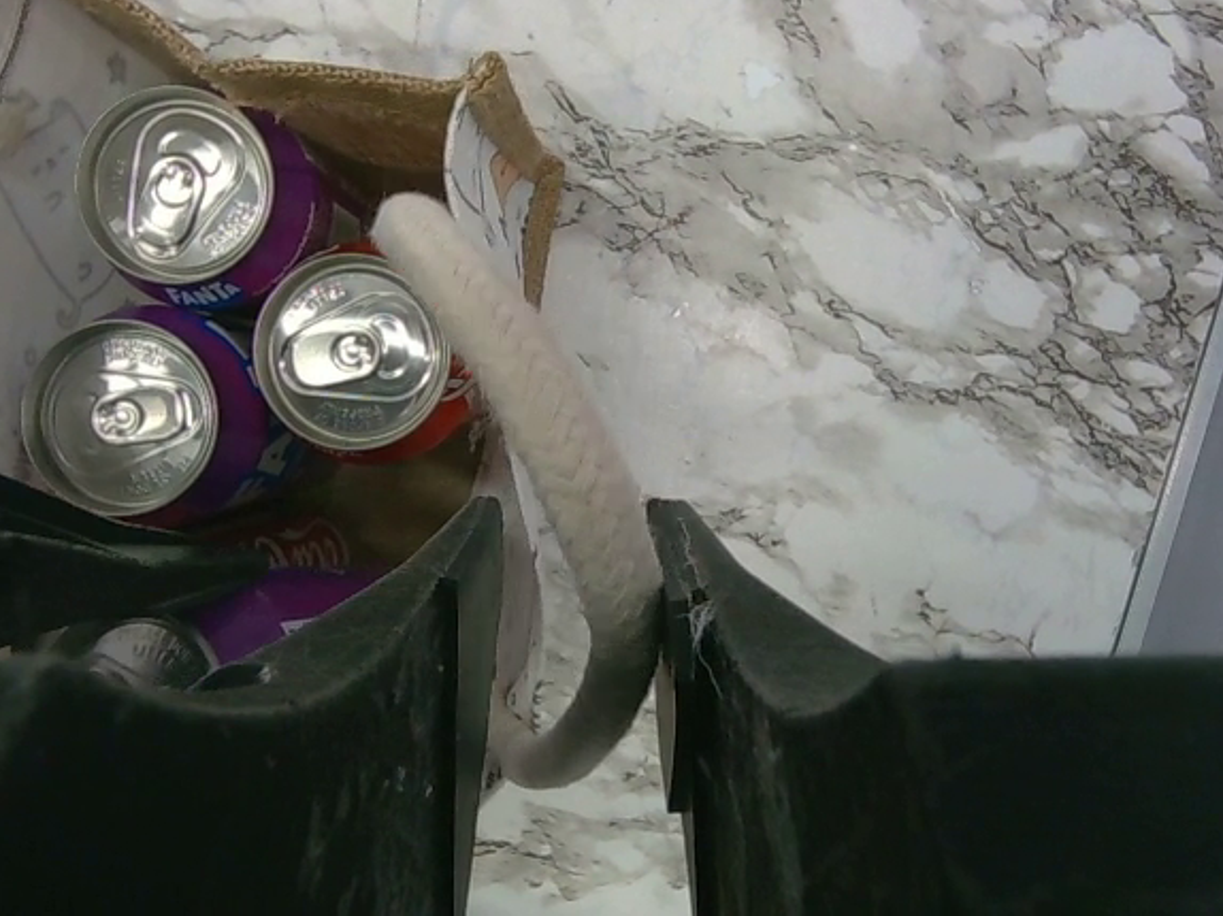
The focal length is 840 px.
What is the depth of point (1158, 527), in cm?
35.7
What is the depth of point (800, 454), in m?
0.350
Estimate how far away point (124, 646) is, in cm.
17.1
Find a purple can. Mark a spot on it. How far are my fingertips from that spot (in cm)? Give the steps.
Where the fingertips would meet: at (574, 511), depth ≈ 14.9 cm
Purple can: at (205, 201), depth ≈ 22.8 cm
Ahead = object depth - fingertip depth = 22.8 - 14.9 = 7.9 cm
Right of the fingertips ≈ -10.5 cm
Down from the fingertips ≈ -7.5 cm
Straight-line distance = sqrt(ahead^2 + right^2 + down^2) = sqrt(7.9^2 + (-10.5)^2 + (-7.5)^2) = 15.1 cm
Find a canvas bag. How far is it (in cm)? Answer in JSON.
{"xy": [28, 30], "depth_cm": 20.1}
